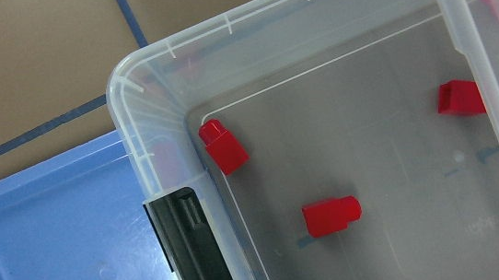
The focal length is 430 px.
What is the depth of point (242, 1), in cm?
47.1
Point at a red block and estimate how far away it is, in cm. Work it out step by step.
Pixel: (225, 149)
Edges: (204, 123), (238, 167)
Apparent size = sqrt((238 - 204)^2 + (167 - 123)^2) = 56 px
True size: about 5.7 cm
Distance = focal length * true size / apparent size = 430 * 5.7 / 56 = 43.8 cm
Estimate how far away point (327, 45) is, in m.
0.46
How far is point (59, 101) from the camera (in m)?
0.47
